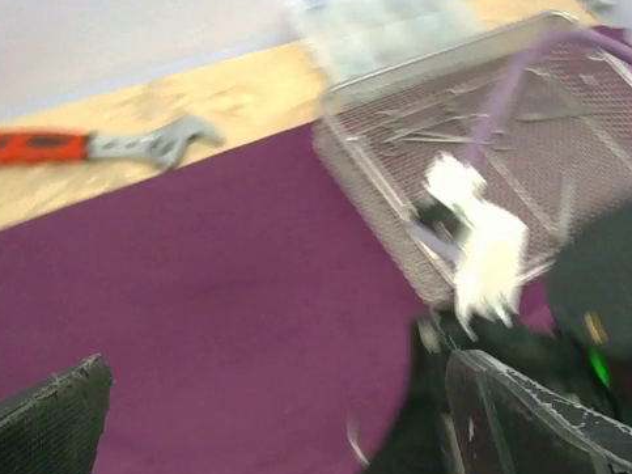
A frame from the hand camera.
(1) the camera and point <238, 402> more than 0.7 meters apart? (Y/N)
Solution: N
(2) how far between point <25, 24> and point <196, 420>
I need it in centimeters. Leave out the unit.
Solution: 37.4
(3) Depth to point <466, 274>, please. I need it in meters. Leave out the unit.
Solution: 0.263
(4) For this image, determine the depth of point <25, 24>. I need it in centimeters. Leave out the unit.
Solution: 50.0
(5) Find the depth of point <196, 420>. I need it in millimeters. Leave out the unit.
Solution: 432
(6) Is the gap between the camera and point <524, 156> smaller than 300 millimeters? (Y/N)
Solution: N
